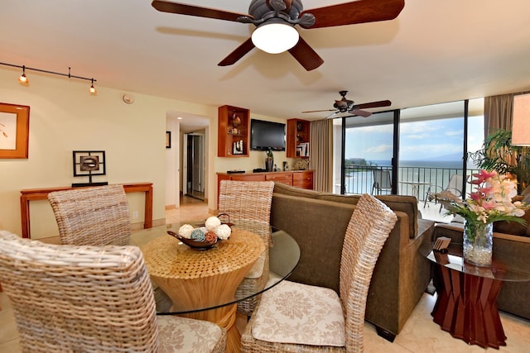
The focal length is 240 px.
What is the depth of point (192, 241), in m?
1.262
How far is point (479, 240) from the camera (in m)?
1.601
